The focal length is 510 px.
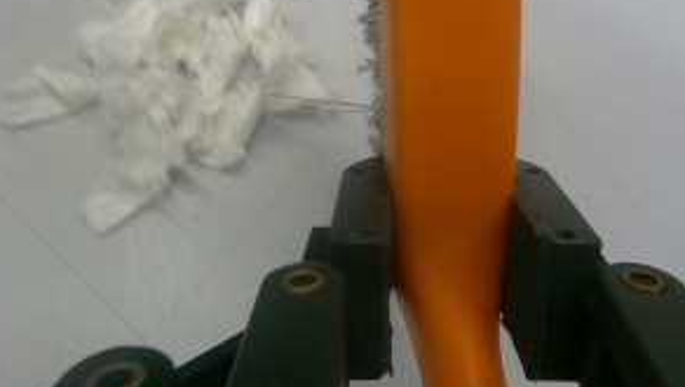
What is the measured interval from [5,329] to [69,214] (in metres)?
0.04

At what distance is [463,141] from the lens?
8.3cm

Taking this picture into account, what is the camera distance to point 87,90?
0.24m

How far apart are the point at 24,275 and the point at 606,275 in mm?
203

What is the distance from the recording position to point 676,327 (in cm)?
5.8

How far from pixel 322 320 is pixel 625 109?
19.2cm

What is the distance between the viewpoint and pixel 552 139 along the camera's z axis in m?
0.20

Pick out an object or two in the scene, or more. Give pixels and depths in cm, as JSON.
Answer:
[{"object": "hand brush", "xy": [451, 113], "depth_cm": 8.2}]

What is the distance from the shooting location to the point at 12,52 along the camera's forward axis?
10.21 inches

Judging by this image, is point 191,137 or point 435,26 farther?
point 191,137

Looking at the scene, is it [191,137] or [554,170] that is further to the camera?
[191,137]

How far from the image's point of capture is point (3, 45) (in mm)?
262

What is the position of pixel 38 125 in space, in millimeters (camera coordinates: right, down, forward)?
(-131, -30, 235)

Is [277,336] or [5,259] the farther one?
[5,259]

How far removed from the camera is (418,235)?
8.8 cm

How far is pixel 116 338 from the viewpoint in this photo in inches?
7.29

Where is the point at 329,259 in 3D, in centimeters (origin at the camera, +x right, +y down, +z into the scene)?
(-0.2, 1.0, 7.7)

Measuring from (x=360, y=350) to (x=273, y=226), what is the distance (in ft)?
0.40
